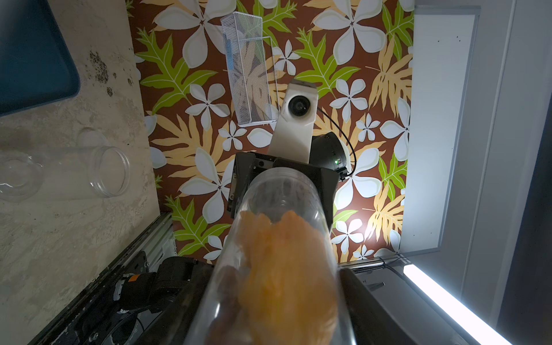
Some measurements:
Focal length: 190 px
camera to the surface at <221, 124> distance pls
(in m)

0.669 m

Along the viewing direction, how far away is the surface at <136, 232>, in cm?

49.6 cm

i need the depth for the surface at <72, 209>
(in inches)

12.6 in

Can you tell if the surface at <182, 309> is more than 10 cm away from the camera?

no

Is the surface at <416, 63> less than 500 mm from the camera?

no

